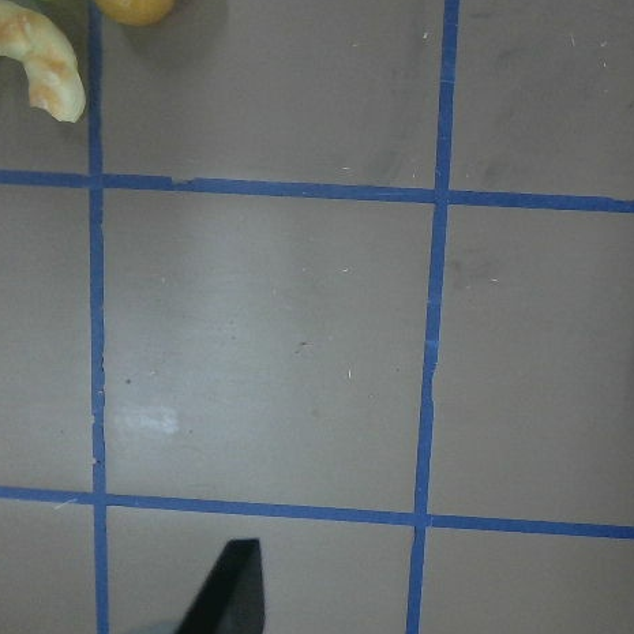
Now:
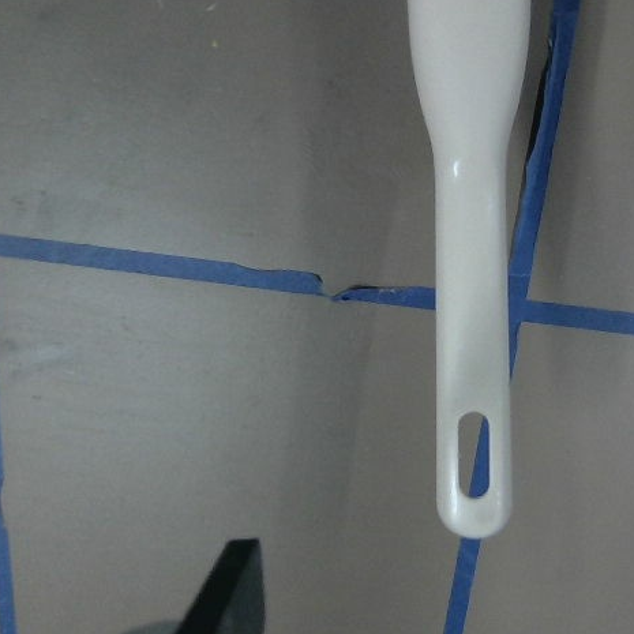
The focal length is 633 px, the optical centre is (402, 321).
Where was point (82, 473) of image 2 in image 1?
[492, 355]
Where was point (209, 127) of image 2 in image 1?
[597, 113]
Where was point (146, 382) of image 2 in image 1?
[544, 283]
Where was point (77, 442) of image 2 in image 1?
[491, 331]
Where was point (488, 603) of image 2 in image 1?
out of view
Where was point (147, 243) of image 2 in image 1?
[553, 189]
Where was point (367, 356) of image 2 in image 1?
out of view
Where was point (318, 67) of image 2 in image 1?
out of view
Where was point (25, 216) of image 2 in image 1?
[475, 177]
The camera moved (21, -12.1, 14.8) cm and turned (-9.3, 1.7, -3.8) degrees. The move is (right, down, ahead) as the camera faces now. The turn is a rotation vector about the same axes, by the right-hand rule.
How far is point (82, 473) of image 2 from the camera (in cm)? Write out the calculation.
In image 1: (492, 355)
Lens distortion: small
Corrected for the turn = (492, 355) rotated by (9.3, -1.7, 3.8) degrees = (474, 257)
Parallax in x = 474 - 82 = 392 px
Pixels from centre = 474 - 402 = 72 px
Depth = (focal length * move right - pixels from centre * move ahead) / parallax = (633 * 21 - 72 * 14.8) / 392 = (13293 - 1065.6) / 392 = 12227.4 / 392 = 31.2 cm
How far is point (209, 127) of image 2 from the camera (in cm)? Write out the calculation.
In image 1: (597, 113)
Lens distortion: small
Corrected for the turn = (597, 113) rotated by (9.3, -1.7, 3.8) degrees = (607, 8)
Parallax in x = 607 - 209 = 398 px
Pixels from centre = 607 - 402 = 205 px
Depth = (focal length * move right - pixels from centre * move ahead) / parallax = (633 * 21 - 205 * 14.8) / 398 = (13293 - 3034) / 398 = 10259 / 398 = 25.8 cm
